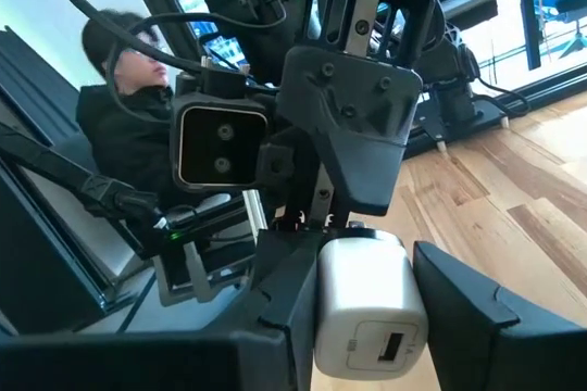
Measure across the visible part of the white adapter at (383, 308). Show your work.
Actual size: about 2.6 cm
Edges: (319, 308), (424, 308)
Size in pixels = 424 - 319 = 105 px
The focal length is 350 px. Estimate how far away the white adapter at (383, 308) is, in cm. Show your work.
Distance from the camera = focal length * actual size / size in pixels = 350 * 2.6 / 105 = 8.7 cm
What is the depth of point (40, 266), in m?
2.163
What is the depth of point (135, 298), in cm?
232.3
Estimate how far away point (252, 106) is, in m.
0.181
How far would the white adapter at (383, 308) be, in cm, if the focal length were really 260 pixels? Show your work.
Distance from the camera = focal length * actual size / size in pixels = 260 * 2.6 / 105 = 6.4 cm
